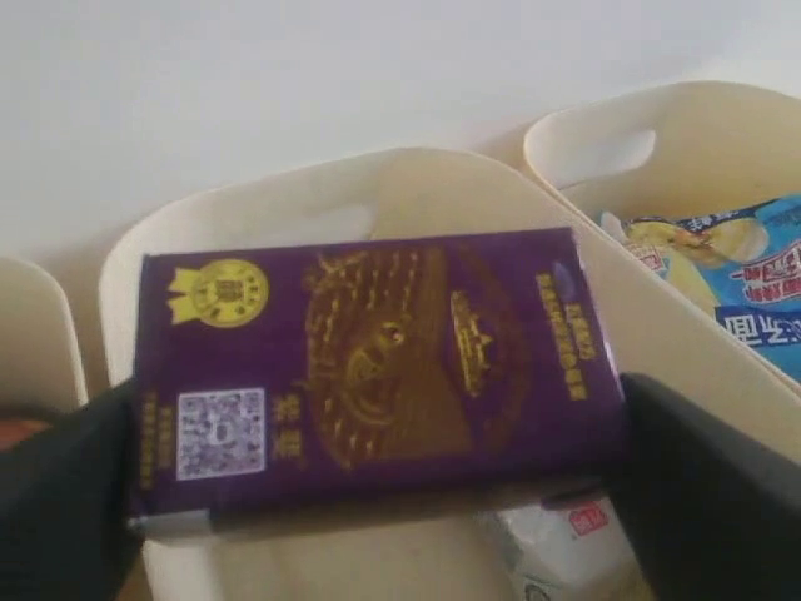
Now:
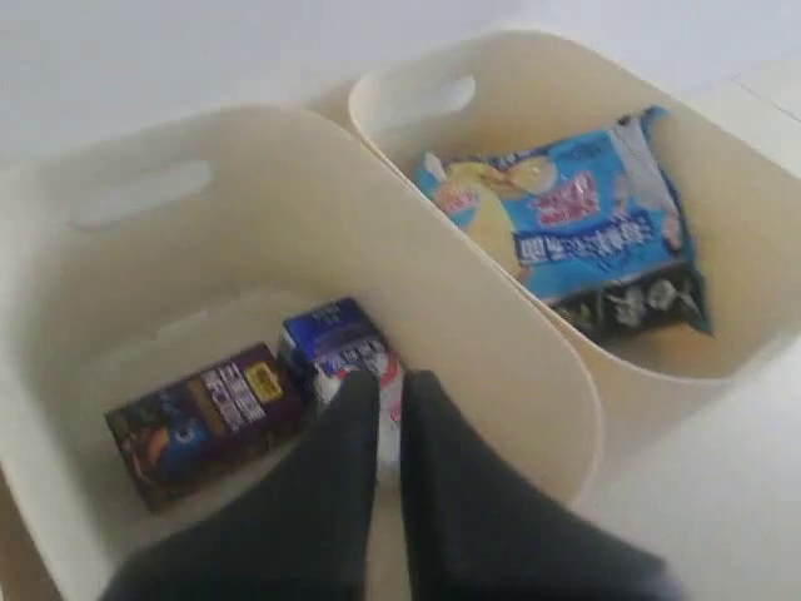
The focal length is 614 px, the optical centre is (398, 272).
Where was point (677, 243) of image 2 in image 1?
out of view
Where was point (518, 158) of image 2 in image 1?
[716, 220]
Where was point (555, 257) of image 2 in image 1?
[771, 339]
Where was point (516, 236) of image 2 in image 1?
[718, 311]
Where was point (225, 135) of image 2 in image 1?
[390, 177]
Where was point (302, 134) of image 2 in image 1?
[472, 177]
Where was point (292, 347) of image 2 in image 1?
hidden
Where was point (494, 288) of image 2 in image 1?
[722, 357]
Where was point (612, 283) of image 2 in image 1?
out of view
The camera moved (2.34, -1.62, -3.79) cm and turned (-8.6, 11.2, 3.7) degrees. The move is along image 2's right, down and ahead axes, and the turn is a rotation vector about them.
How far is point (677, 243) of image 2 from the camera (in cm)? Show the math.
Same point in image 1: out of view, so can't triangulate
Estimated depth ≈ 37.5 cm
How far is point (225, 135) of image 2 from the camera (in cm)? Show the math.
Same point in image 1: (390, 177)
Lens distortion: small
With the camera's turn undone = (390, 177) rotated by (8.6, -11.2, -3.7) degrees = (256, 81)
Disparity in y = 81 − 135 = -54 px
Pixels from centre = 81 − 272 = -191 px
Depth = (focal length × move down − pixels from centre × move ahead) ÷ disparity = (614 × (-1.62) − (-191) × (-3.79)) ÷ (-54) = (-994.68 − 723.89) ÷ (-54) = -1718.57 ÷ (-54) = 31.8 cm
